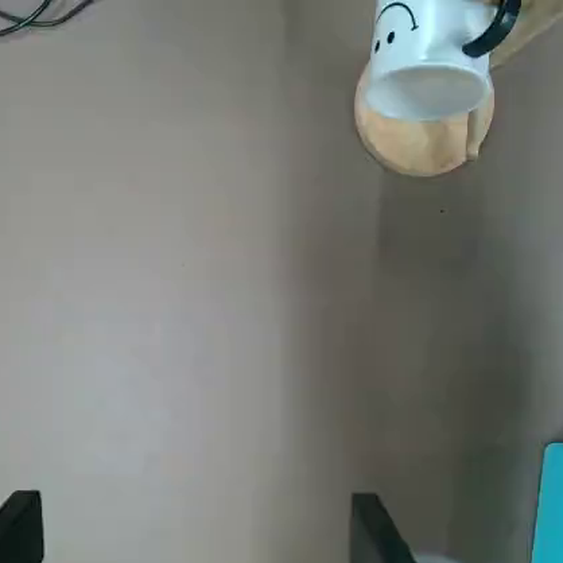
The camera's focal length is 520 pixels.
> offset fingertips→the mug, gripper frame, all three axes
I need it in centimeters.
15.0 right, 22.4 up, 24.4 forward
